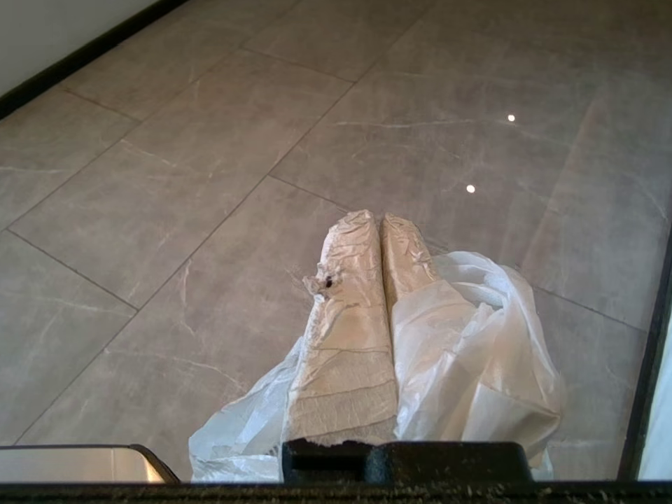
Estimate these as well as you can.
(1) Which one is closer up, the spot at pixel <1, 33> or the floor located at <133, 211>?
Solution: the floor located at <133, 211>
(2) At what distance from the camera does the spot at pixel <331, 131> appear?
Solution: about 115.2 centimetres
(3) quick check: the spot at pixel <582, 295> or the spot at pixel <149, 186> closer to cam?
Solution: the spot at pixel <582, 295>
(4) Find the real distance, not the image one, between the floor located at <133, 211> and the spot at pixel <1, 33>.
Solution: about 65.4 centimetres
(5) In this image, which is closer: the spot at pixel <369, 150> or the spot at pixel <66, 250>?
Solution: the spot at pixel <66, 250>
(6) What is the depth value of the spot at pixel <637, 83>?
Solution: about 123.2 centimetres
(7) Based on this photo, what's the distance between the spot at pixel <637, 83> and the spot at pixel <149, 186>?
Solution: about 131.3 centimetres
